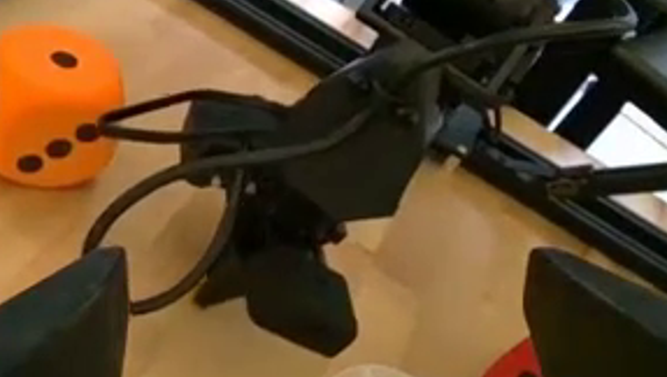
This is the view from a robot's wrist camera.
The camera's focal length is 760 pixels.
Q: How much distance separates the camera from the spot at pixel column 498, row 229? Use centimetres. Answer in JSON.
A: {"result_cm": 71.1}
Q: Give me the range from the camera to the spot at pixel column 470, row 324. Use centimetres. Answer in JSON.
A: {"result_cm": 60.1}
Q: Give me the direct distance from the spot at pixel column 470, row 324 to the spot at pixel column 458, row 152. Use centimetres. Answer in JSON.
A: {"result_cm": 21.3}
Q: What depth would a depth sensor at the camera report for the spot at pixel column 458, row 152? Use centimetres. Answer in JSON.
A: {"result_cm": 76.0}
